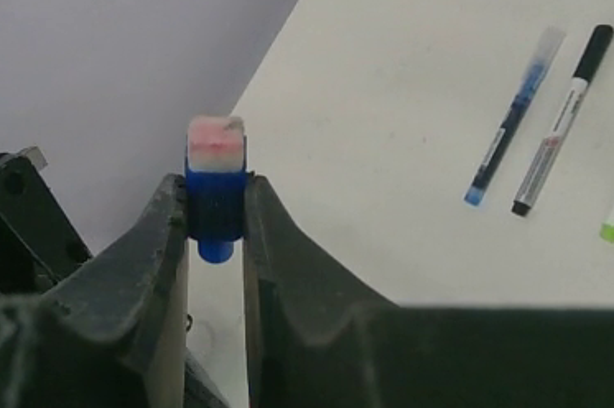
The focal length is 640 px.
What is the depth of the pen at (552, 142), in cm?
43.3
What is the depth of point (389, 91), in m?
0.572
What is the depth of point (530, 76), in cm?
46.0
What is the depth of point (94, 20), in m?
0.750
